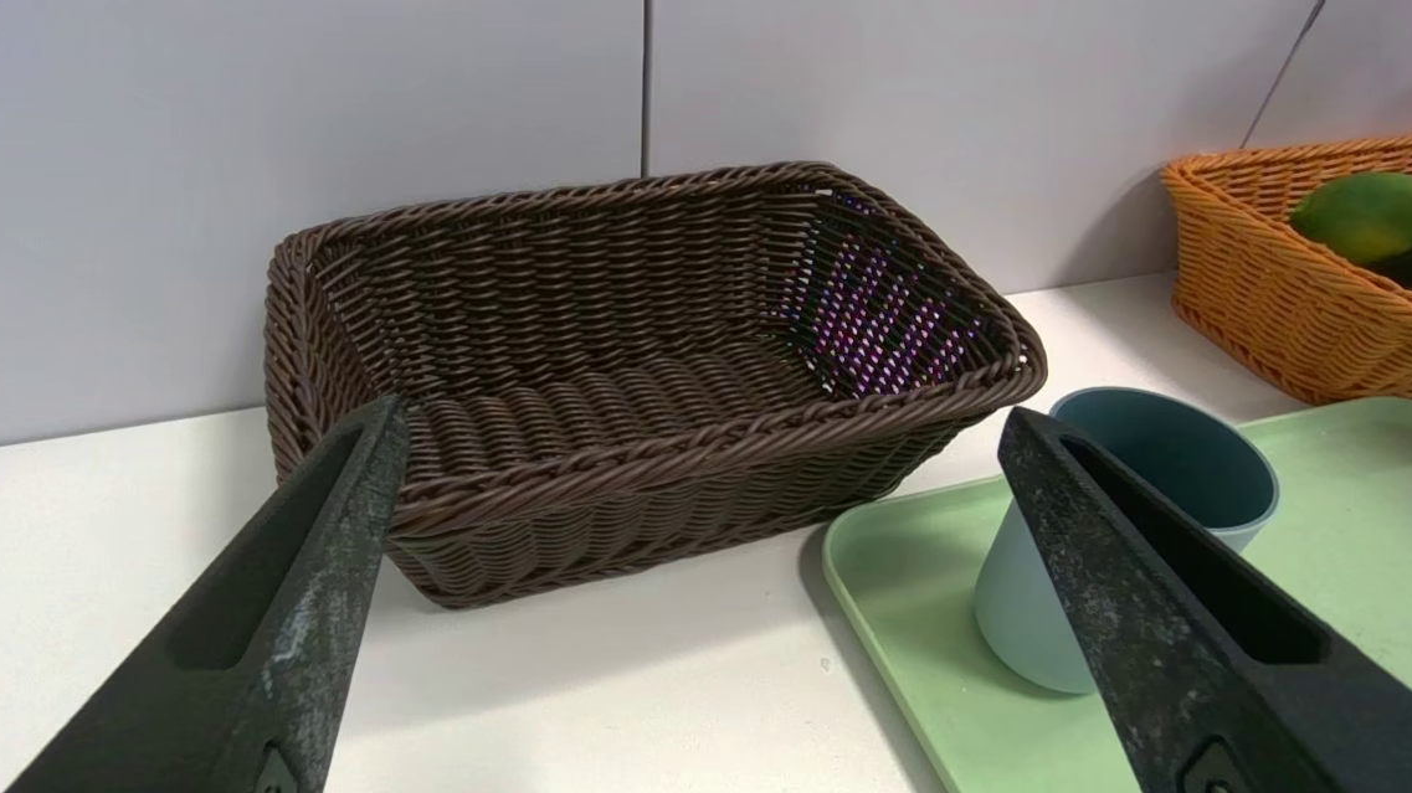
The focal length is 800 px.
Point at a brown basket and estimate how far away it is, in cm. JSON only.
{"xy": [687, 350], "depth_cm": 46.0}
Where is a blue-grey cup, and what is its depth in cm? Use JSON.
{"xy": [1184, 449], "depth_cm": 28.3}
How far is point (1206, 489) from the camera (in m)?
0.278
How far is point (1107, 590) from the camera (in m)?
0.094
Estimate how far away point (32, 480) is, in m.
0.396
